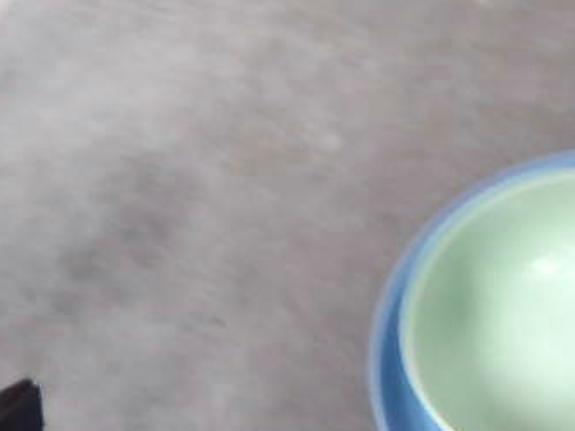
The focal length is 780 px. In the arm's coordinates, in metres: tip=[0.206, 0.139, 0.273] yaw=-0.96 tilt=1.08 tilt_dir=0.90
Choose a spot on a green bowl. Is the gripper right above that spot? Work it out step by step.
Green bowl: at (574, 315)
Where the gripper would land: below the picture
Gap right in the picture ≈ 0.006 m
Gap up in the picture ≈ 0.137 m
Picture right, in the arm's axes = (cos(yaw), sin(yaw)) = (cos(-0.96), sin(-0.96)) = (0.574, -0.819)
Picture up, in the arm's axes = (-sin(yaw), cos(yaw)) = (0.819, 0.574)
Move = gap right · picture right + gap up · picture up = 0.006 · (0.574, -0.819) + 0.137 · (0.819, 0.574) = (0.116, 0.074) m
Target = tip + move = (0.206, 0.139) + (0.116, 0.074) = (0.322, 0.213) m
Length of the move = √(0.116² + 0.074²) = 0.138 m
Lined up (within 0.02 m)? 0.138 ≥ 0.02, so no
